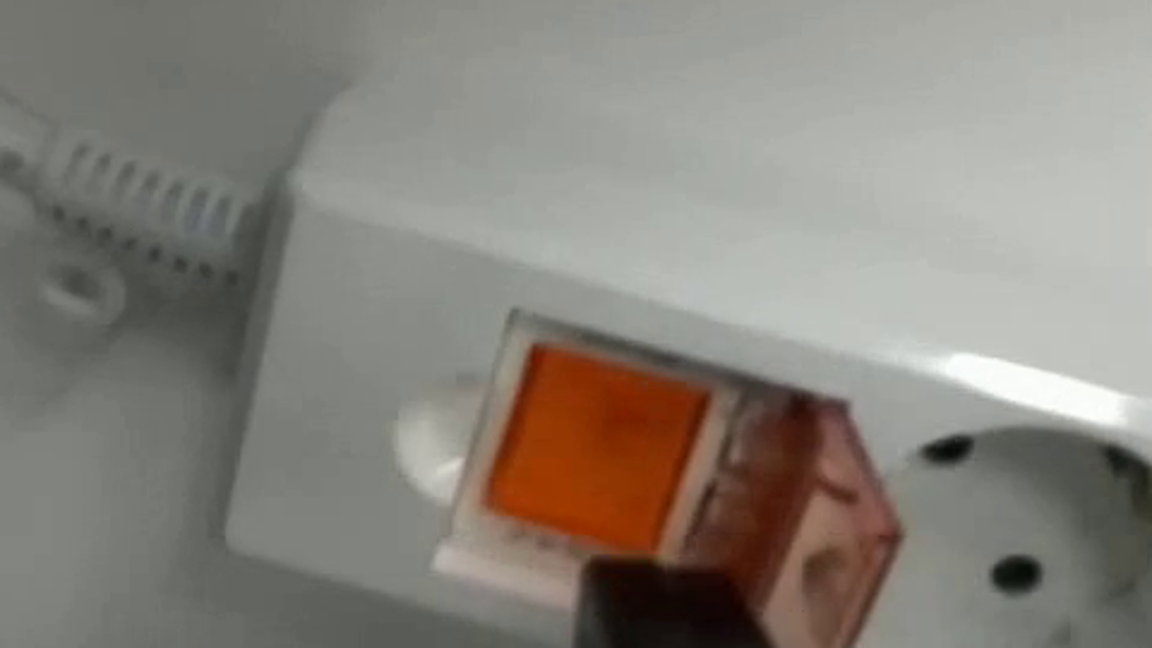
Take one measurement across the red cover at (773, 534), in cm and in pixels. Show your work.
Real size ≈ 2.0 cm
Endpoints: (705, 504), (882, 582)
Size in pixels = √((882 − 705)² + (582 − 504)²) = 193 px
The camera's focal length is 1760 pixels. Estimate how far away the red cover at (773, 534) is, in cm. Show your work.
Depth = focal length × real size ÷ size in pixels = 1760 × 2.0 ÷ 193 = 18.2 cm
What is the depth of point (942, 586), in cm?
19.5
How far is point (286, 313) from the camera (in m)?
0.18
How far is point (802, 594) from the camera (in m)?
0.17
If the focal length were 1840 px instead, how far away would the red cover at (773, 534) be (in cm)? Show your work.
Depth = focal length × real size ÷ size in pixels = 1840 × 2.0 ÷ 193 = 19.1 cm
